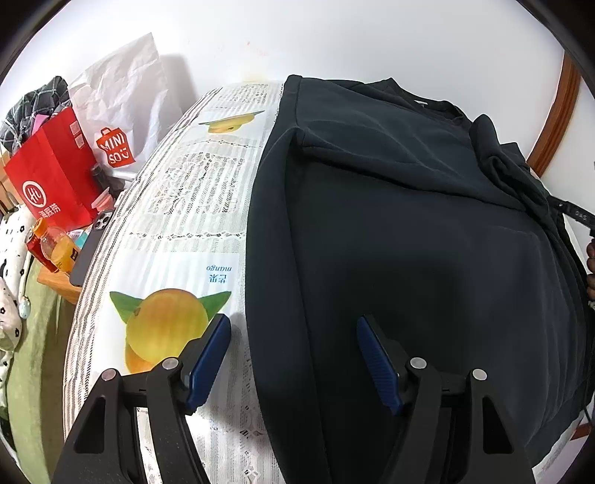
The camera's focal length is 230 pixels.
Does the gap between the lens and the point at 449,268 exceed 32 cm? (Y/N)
N.

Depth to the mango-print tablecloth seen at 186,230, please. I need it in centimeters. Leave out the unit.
15.0

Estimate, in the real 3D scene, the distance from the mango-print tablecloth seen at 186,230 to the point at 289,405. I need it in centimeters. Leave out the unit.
13.1

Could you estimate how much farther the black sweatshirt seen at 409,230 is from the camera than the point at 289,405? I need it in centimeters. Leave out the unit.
6.8

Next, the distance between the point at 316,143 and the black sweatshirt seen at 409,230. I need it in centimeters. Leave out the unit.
10.7

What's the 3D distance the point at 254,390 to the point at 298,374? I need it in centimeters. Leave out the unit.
2.7

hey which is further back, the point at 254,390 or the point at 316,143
point at 316,143

